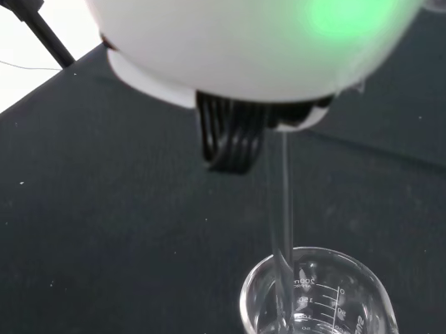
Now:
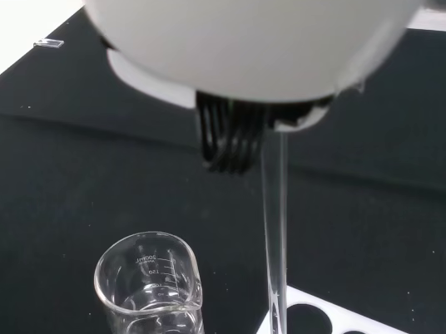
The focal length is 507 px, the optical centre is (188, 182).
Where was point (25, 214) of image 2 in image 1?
[131, 197]
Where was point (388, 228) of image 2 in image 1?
out of view
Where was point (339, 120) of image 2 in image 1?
out of view
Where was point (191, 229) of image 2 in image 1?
[337, 242]
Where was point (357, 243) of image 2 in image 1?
out of view
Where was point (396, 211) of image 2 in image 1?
out of view
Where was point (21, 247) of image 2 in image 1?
[124, 236]
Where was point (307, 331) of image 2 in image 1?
out of view
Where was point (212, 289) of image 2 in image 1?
hidden
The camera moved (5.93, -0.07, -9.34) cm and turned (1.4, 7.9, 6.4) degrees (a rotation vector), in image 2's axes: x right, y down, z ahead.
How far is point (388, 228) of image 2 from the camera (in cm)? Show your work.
Match in image 1: out of view, so can't triangulate
Depth by eye ≈ 46.3 cm
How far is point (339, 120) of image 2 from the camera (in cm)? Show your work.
Match in image 1: out of view, so can't triangulate
Depth by eye ≈ 58.7 cm
